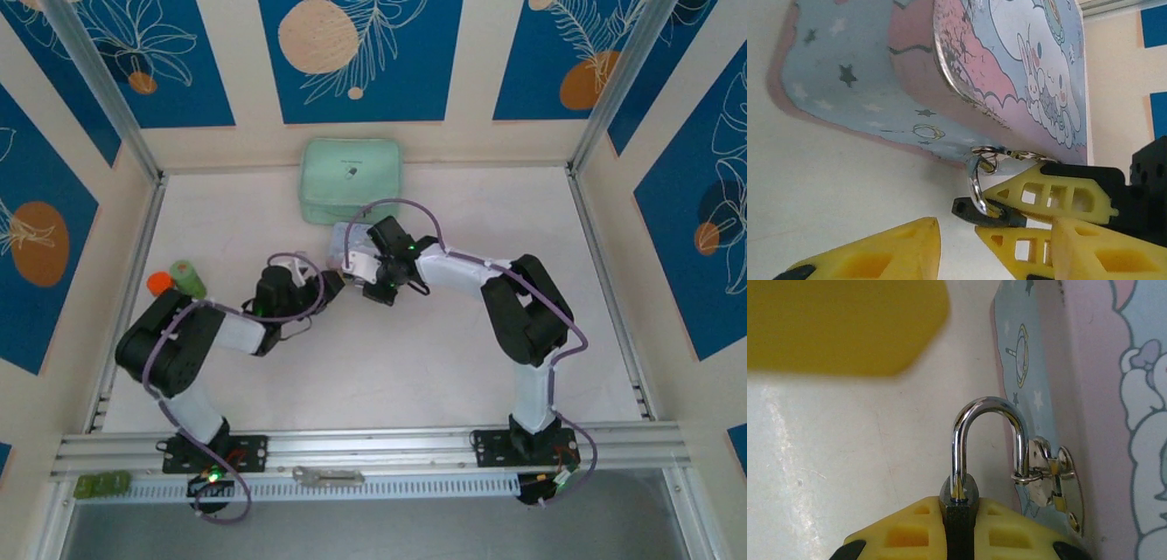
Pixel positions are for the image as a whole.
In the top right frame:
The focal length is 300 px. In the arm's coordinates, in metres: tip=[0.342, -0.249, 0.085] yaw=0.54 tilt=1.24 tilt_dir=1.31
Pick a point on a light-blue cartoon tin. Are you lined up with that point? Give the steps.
Light-blue cartoon tin: at (997, 37)
Where the gripper would land, going straight down: (846, 226)
Offset right in the image ≈ -0.010 m, ignoring height (the point only appears right of the landing spot because of the viewpoint)
Offset up in the image ≈ 0.061 m
Image right, in the arm's axes = (cos(yaw), sin(yaw)) = (cos(0.54), sin(0.54)) = (0.858, 0.514)
Image up, in the arm's axes = (-sin(yaw), cos(yaw)) = (-0.514, 0.858)
Move = offset right × image right + offset up × image up = -0.010 × (0.858, 0.514) + 0.061 × (-0.514, 0.858) = (-0.040, 0.047) m
Goal = tip + move = (0.342, -0.249) + (-0.040, 0.047) = (0.302, -0.202) m
Length of the move = √((-0.040)² + 0.047²) = 0.062 m
Lined up (within 0.02 m)? 0.062 ≥ 0.02, so no
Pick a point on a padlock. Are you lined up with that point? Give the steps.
Padlock: at (974, 211)
Where the gripper would land, going straight down: (846, 226)
Offset right in the image ≈ 0.042 m
Offset up in the image ≈ 0.005 m
Image right, in the arm's axes = (cos(yaw), sin(yaw)) = (cos(0.54), sin(0.54)) = (0.858, 0.514)
Image up, in the arm's axes = (-sin(yaw), cos(yaw)) = (-0.514, 0.858)
Move = offset right × image right + offset up × image up = 0.042 × (0.858, 0.514) + 0.005 × (-0.514, 0.858) = (0.033, 0.026) m
Goal = tip + move = (0.342, -0.249) + (0.033, 0.026) = (0.375, -0.223) m
Length of the move = √(0.033² + 0.026²) = 0.042 m
Lined up (within 0.02 m)? 0.042 ≥ 0.02, so no
